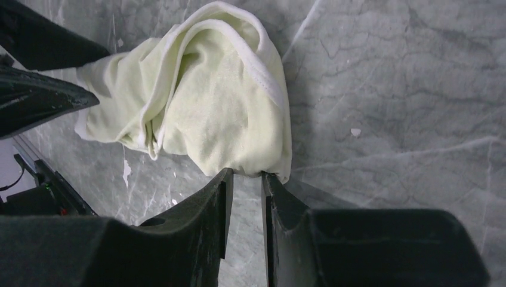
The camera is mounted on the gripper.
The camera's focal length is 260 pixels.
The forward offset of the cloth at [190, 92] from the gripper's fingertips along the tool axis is 40 millimeters.
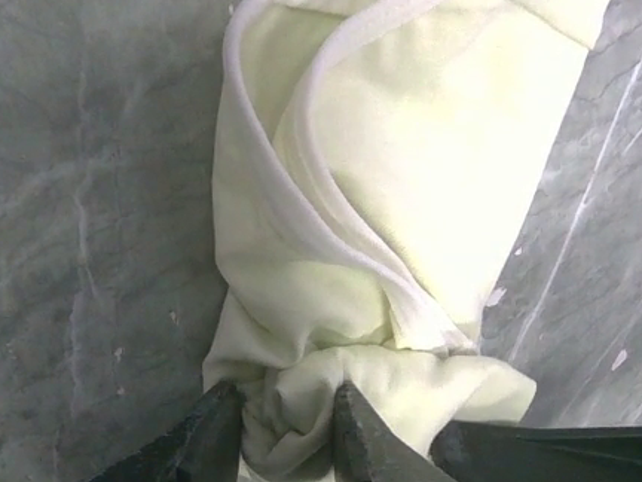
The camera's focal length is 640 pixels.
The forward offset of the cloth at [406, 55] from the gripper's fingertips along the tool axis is 45 millimeters.
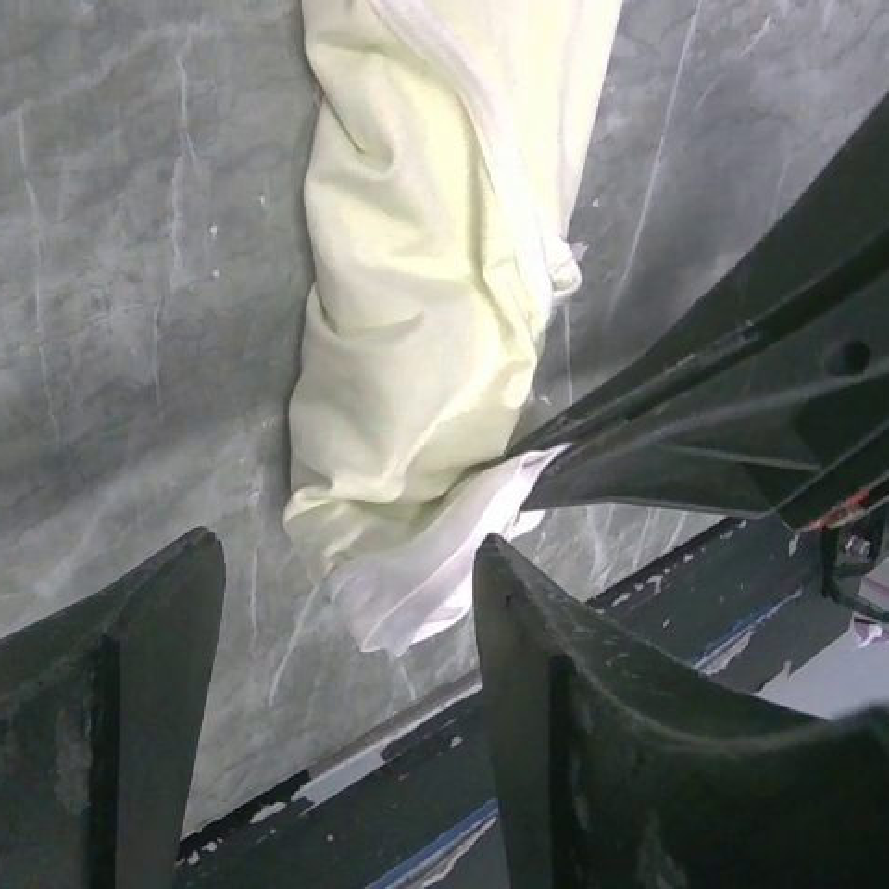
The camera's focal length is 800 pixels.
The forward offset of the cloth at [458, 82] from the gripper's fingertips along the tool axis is 94 millimeters.
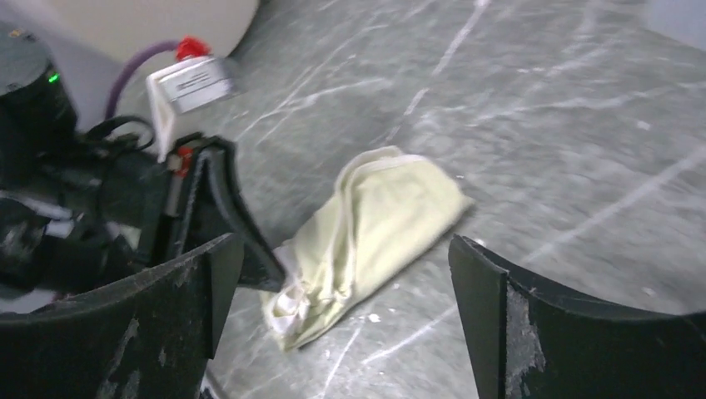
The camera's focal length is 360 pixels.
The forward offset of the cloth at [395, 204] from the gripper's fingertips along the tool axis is 97 millimeters.
